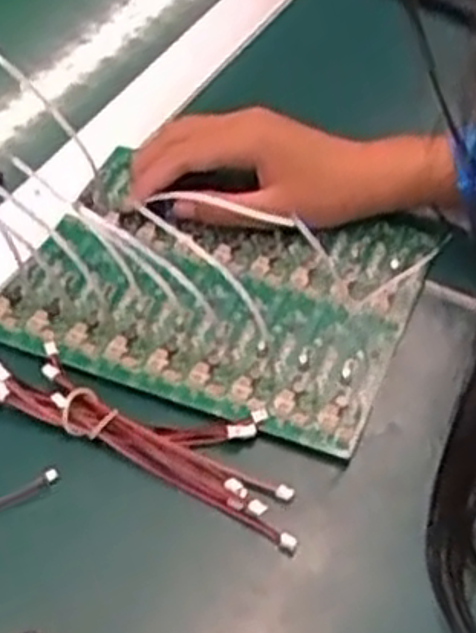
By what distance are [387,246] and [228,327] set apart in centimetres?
10.7

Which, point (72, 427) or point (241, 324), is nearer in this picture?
point (72, 427)

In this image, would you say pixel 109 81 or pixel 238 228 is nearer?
pixel 238 228

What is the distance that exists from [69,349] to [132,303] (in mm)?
43

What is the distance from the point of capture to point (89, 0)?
1.848m

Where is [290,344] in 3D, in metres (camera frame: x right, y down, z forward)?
(0.026, 0.015, 0.530)

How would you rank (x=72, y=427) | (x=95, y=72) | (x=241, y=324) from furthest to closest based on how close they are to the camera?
(x=95, y=72) → (x=241, y=324) → (x=72, y=427)

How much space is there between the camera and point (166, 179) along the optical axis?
0.568 m

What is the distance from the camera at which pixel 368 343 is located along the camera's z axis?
53.1 centimetres

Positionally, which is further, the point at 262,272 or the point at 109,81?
the point at 109,81

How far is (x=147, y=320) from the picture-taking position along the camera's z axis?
53.1cm

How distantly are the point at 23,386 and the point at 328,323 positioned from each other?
0.157 meters

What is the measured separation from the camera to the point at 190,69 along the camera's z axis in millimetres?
693

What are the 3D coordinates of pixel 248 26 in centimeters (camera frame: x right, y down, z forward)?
(0.7, -19.7, 74.5)

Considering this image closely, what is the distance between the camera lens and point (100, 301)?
537 mm

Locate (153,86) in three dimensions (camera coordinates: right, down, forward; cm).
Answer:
(-5.3, -14.4, 67.9)

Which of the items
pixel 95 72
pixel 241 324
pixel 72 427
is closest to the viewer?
pixel 72 427

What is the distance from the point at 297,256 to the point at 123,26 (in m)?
1.813

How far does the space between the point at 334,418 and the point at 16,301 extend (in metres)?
0.171

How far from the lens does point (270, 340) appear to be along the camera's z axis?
0.531m

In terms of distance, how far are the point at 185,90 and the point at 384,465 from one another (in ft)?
0.884

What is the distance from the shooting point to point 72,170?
0.635m

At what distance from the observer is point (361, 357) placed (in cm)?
52.6
